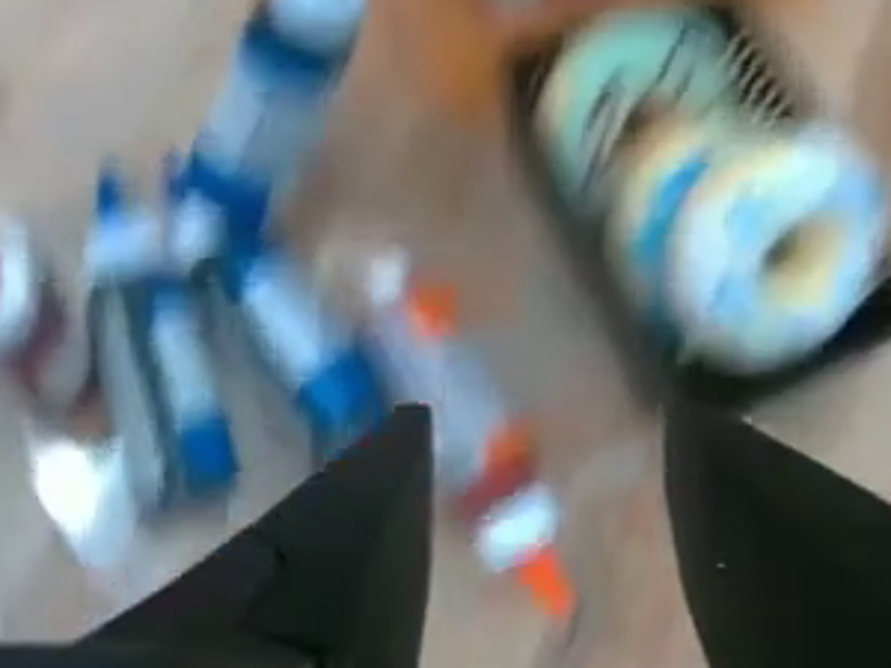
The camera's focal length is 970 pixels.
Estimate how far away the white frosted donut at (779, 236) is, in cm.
35.9
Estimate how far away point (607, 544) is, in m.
0.360
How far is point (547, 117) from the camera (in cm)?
35.4
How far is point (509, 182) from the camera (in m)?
0.407
